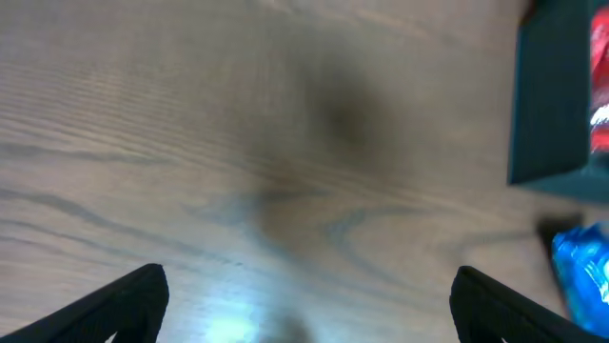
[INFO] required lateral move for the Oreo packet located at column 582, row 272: right
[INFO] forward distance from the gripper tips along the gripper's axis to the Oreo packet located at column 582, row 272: 0.119 m
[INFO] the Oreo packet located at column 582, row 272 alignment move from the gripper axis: 0.226 m to the right; 0.112 m down
